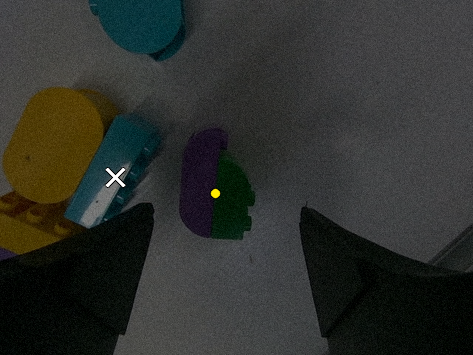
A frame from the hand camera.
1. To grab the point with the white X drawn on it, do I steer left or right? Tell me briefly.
That's left.
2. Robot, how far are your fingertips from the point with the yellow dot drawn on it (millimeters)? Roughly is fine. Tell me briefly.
It measures 14 millimetres.
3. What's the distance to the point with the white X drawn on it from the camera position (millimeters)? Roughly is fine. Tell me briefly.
It's about 152 millimetres away.
